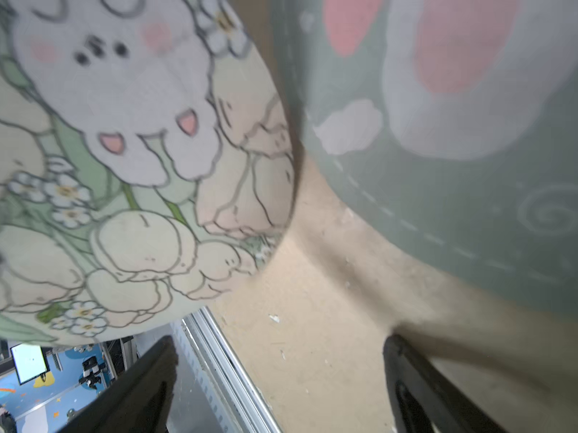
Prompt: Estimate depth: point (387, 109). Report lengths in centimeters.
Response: 7.8 cm

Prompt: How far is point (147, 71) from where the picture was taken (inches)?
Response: 2.8 in

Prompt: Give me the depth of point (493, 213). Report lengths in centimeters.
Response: 6.7 cm

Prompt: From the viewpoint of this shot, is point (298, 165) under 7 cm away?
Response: no

